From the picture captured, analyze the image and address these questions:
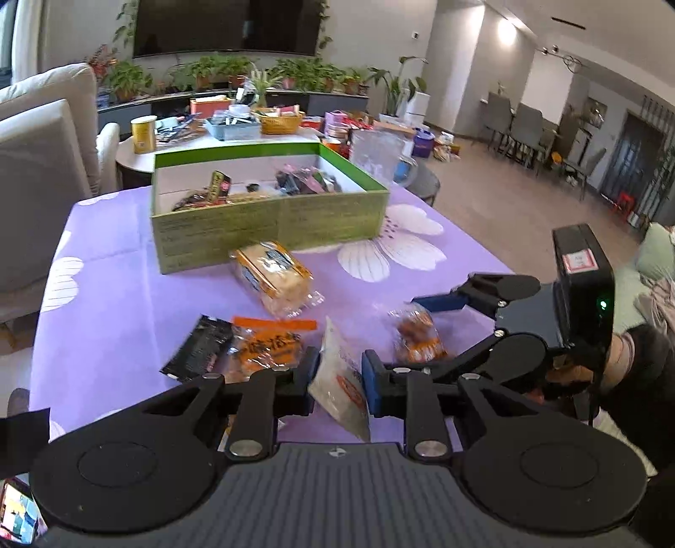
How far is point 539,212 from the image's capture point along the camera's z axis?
2.437 m

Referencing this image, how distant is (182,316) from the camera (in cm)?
26.2

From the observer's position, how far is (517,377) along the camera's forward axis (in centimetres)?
17.1

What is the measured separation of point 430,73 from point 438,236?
4.124 metres

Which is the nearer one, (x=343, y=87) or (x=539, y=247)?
(x=539, y=247)

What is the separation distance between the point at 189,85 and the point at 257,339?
254.8cm

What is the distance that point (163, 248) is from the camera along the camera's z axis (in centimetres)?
28.1

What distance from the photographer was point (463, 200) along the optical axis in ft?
7.038

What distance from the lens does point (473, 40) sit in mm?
3033

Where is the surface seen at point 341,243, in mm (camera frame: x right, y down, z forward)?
(7, -49, 394)

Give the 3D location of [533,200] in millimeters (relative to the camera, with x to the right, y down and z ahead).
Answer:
(2002, -840, 2690)

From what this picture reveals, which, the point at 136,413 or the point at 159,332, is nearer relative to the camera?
the point at 136,413

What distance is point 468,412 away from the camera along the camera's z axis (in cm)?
7.8

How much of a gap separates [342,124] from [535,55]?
527.5 cm

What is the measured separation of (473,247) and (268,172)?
0.349 meters

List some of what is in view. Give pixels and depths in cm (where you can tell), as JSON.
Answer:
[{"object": "grey sofa", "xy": [42, 168]}, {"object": "black packet", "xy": [198, 348], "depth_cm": 22.7}, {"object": "flat pale snack packet", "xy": [338, 374]}, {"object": "orange packet", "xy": [265, 342], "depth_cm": 21.6}, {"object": "yellow cake pack", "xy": [274, 278], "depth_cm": 26.8}, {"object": "cluttered side table", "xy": [195, 140], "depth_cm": 95.3}]

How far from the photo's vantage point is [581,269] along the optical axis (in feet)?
0.492

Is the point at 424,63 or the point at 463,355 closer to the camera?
the point at 463,355
